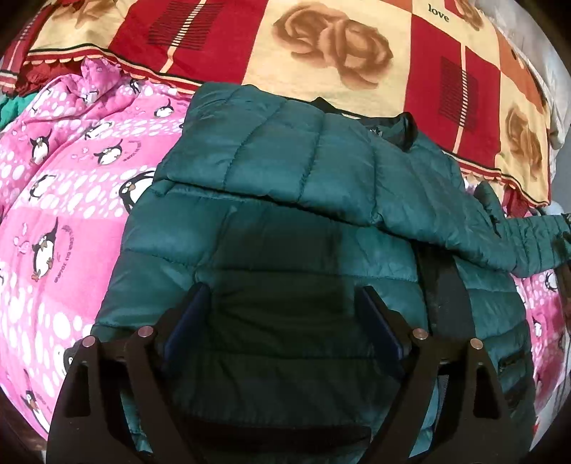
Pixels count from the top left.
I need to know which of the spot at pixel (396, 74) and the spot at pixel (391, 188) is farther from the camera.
the spot at pixel (396, 74)
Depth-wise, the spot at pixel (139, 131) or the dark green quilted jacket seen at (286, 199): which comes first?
the dark green quilted jacket seen at (286, 199)
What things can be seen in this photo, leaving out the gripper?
A puffy jacket and some patterned fabrics
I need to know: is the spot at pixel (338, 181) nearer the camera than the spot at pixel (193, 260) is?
no
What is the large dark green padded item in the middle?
A folded puffer jacket
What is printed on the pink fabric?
The pink fabric is printed with penguins and lighter pink spots.
